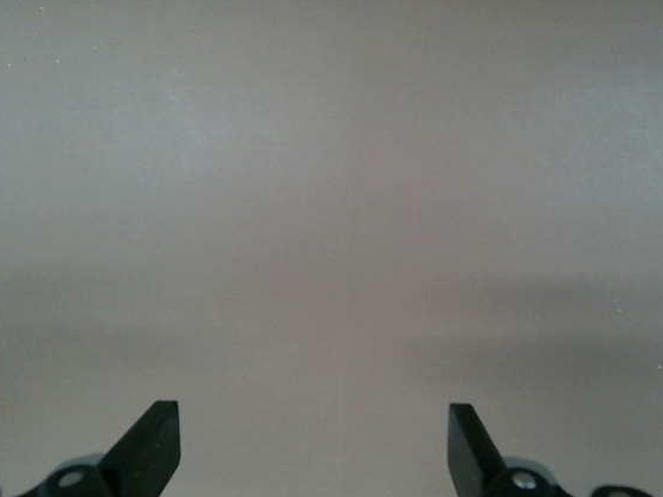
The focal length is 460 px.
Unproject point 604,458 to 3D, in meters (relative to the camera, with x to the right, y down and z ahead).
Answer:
(0.313, 0.241, 0.511)

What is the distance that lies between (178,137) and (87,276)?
0.641 ft

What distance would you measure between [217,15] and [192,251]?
255 mm

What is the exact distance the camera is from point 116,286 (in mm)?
538

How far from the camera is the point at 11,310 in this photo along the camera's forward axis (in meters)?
0.555

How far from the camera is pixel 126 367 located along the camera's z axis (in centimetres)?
55.1

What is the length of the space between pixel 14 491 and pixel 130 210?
0.393m

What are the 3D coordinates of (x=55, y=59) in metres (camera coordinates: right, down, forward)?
(-0.303, -0.208, 0.509)

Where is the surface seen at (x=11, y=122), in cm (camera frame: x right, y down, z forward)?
(-36.0, -14.2, 52.3)

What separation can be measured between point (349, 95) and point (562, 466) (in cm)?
48.5

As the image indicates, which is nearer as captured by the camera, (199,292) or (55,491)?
(55,491)

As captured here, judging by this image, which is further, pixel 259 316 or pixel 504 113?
pixel 259 316

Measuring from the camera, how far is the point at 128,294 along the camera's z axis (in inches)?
21.19

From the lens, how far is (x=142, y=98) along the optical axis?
50.5cm

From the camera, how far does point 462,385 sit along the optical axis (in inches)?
20.27

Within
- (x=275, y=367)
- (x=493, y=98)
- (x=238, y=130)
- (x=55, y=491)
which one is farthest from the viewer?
(x=275, y=367)

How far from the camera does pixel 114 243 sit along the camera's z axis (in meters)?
0.531

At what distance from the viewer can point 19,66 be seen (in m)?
0.514

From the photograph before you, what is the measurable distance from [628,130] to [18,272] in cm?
69.8

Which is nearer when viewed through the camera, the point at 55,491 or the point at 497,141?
the point at 55,491

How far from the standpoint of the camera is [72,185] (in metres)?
0.526

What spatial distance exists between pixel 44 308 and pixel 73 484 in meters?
0.527

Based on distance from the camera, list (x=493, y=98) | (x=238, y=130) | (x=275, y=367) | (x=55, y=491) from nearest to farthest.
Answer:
1. (x=55, y=491)
2. (x=493, y=98)
3. (x=238, y=130)
4. (x=275, y=367)
